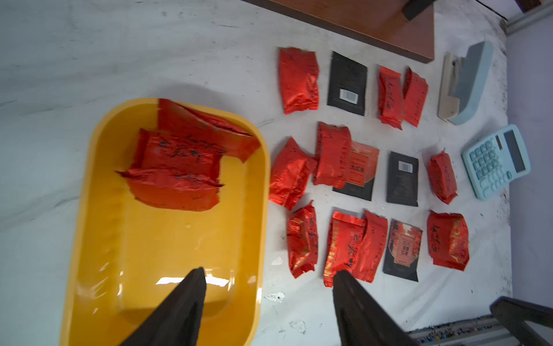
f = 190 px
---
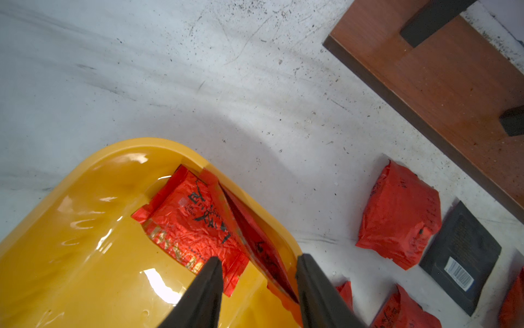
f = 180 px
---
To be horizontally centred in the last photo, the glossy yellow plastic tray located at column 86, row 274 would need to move right.
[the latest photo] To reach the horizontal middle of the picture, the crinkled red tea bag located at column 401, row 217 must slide left.
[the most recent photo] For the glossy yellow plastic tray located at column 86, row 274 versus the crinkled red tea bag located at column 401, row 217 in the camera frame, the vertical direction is down.
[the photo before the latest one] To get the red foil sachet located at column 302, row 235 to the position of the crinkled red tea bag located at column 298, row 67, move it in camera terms 0.4cm left, 22.1cm up and 1.4cm forward.
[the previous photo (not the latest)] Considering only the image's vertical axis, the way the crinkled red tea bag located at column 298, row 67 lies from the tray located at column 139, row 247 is up.
